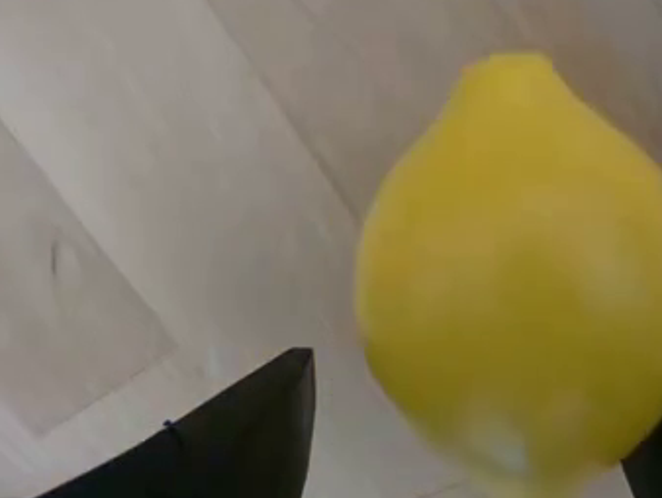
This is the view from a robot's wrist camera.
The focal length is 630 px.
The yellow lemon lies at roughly 7.1 cm from the camera.
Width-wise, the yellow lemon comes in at 4.6 cm.
